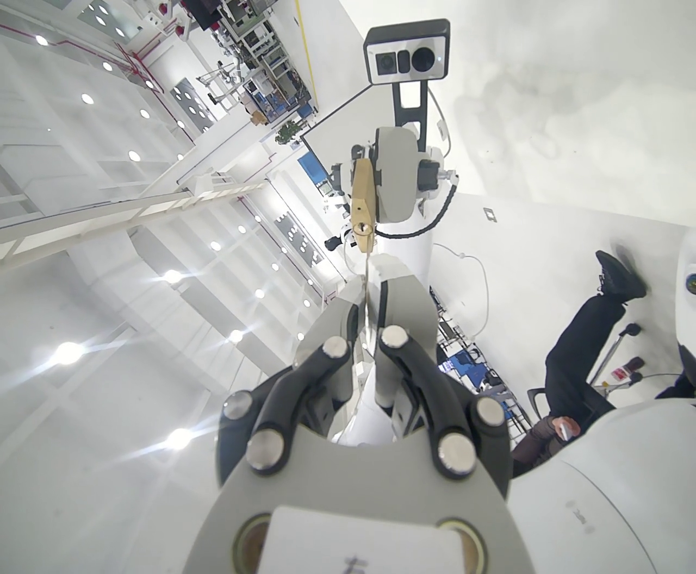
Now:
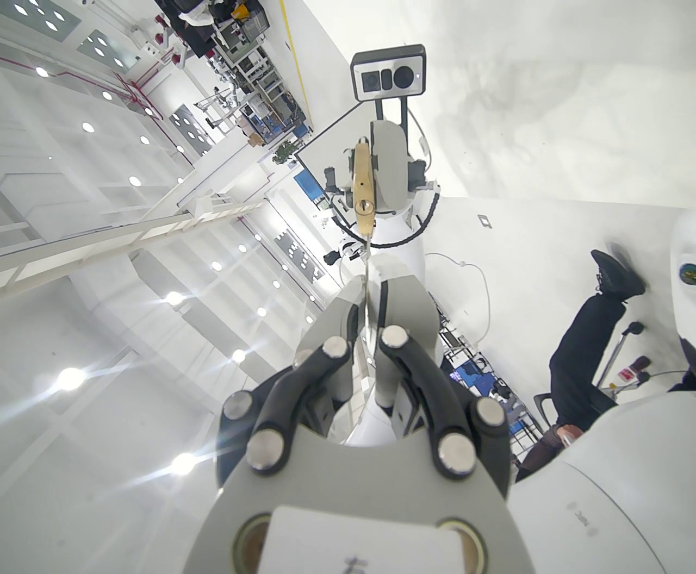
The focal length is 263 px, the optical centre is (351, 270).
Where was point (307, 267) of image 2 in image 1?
[306, 250]
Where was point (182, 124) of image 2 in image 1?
[183, 99]
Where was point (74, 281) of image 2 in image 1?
[72, 256]
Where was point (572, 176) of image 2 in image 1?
[602, 183]
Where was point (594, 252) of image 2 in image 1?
[598, 253]
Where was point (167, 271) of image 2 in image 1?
[166, 249]
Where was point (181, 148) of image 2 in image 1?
[182, 123]
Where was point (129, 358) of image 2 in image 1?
[127, 334]
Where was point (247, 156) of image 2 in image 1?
[249, 135]
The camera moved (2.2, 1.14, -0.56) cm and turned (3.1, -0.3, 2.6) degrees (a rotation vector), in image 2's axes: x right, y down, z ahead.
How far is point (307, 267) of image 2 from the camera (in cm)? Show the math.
Match in image 1: (306, 250)
Lens distortion: small
With the camera's turn undone = (306, 250) rotated by (-3.1, 0.3, -2.6) degrees = (307, 266)
Disparity in y = 266 - 267 = -1 px, too small to triangulate
Estimated depth: about 642.0 cm
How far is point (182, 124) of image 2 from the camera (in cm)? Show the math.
Match in image 1: (183, 99)
Lens distortion: too large to triangulate
Estimated depth: about 550.1 cm
